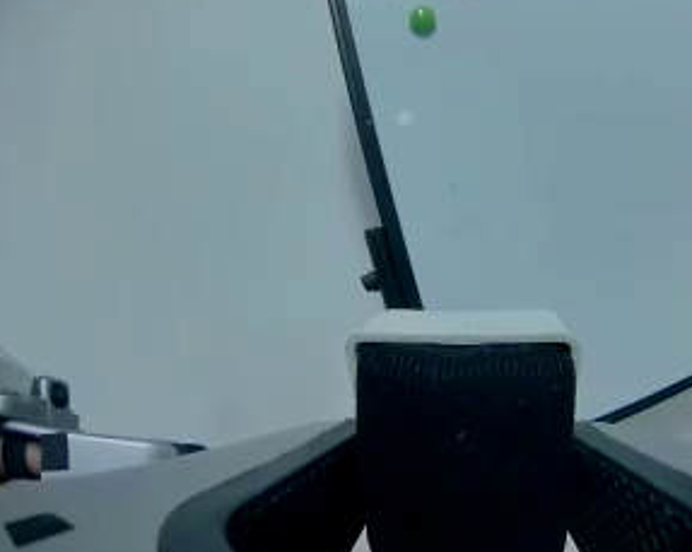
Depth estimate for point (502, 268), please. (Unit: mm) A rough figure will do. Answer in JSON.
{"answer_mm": 380}
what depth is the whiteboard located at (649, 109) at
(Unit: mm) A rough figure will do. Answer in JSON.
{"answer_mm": 313}
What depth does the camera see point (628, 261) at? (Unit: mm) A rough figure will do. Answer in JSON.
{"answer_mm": 346}
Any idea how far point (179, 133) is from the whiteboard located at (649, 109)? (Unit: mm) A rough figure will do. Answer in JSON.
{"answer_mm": 596}
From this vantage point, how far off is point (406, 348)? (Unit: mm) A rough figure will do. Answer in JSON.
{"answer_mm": 94}
